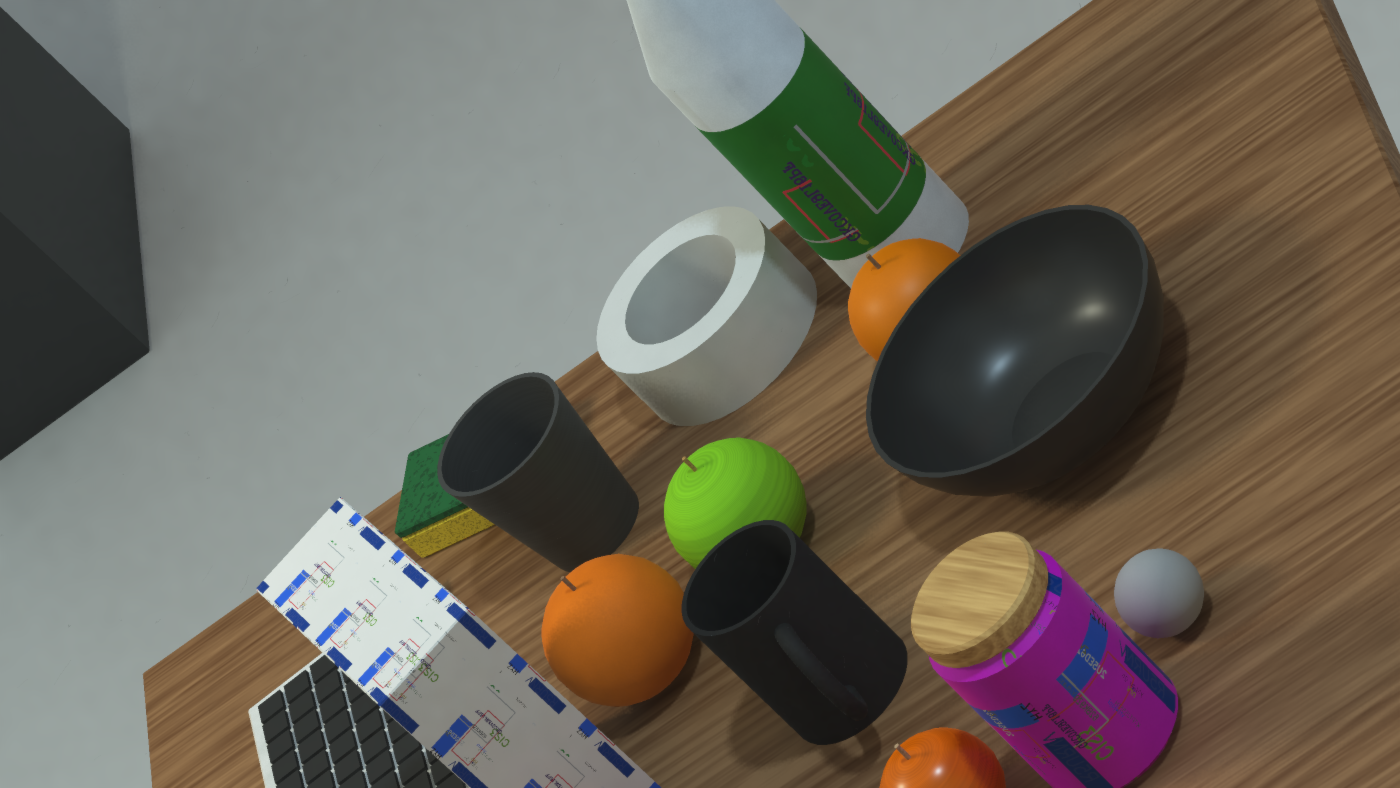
further back: the bowl at pixel <1020, 355> or the surface at <642, 110> ... surface at <642, 110>
depth to the surface at <891, 117> (cm) ... 440
sensor-to-mug at pixel <794, 632> distance (cm) ... 269
depth to the surface at <1207, 275> (cm) ... 280
range to the ball at pixel <1159, 593> (cm) ... 260
